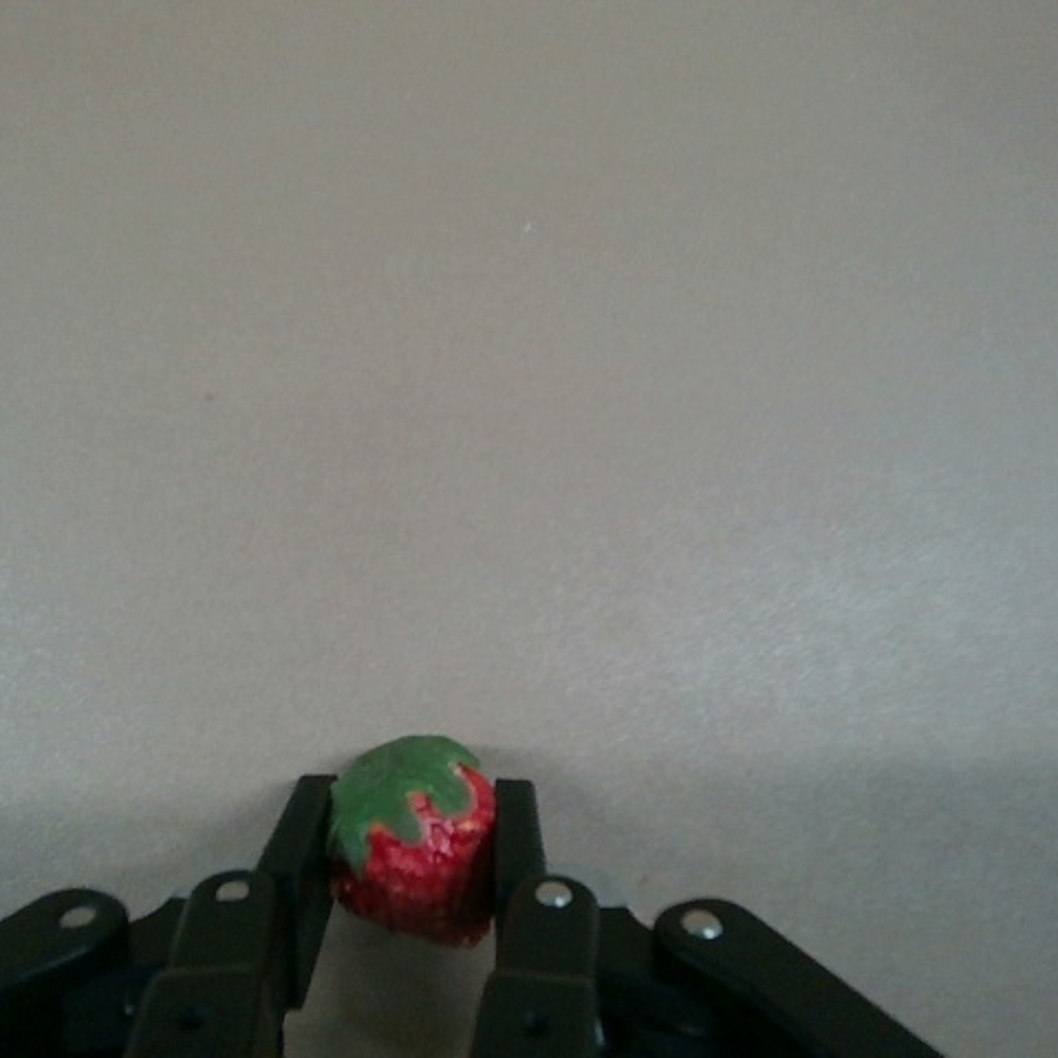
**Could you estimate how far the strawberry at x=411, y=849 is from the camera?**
Depth: 129 millimetres.

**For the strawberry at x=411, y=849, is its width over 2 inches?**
no

